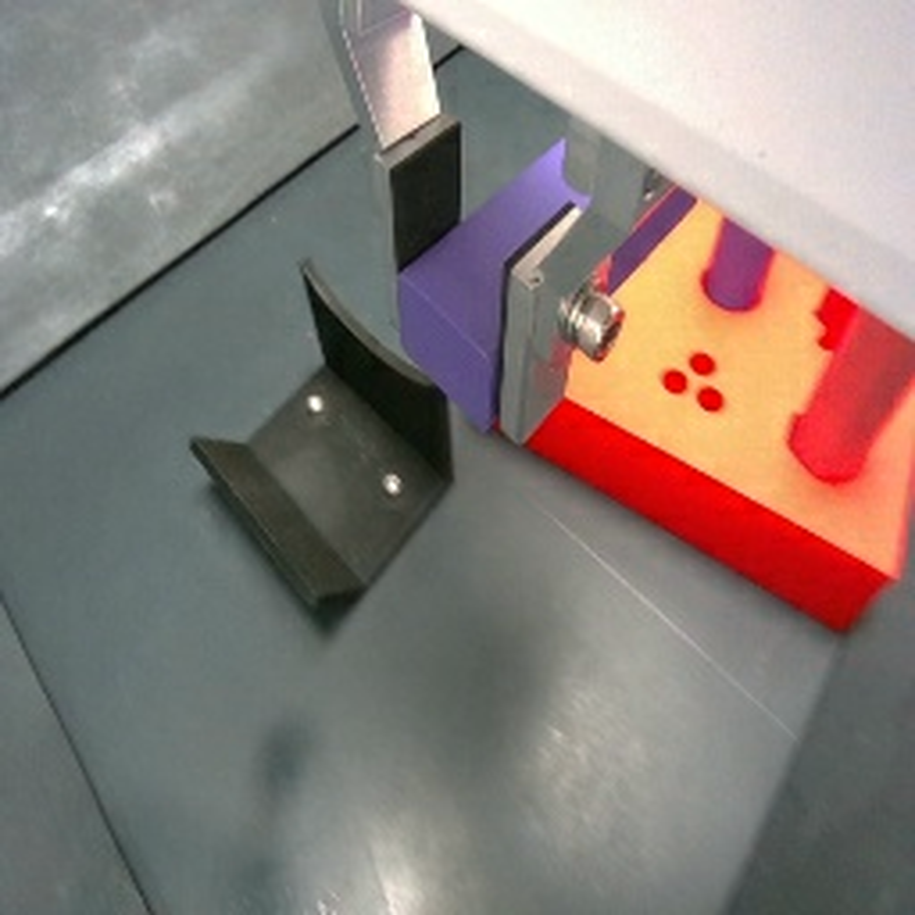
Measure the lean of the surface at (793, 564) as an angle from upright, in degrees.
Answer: 1°.
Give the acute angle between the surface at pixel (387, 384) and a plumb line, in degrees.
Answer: 0°.
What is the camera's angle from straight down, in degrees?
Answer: 36°.
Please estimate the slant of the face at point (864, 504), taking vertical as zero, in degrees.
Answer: 90°.
